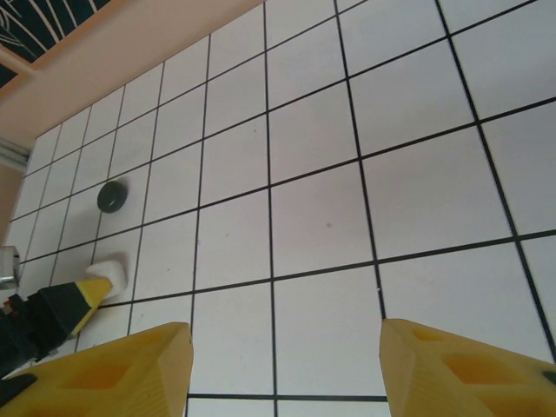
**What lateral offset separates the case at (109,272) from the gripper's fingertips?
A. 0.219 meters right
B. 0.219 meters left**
B

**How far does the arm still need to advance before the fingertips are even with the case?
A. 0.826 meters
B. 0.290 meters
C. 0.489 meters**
B

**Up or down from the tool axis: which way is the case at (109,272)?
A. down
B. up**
A

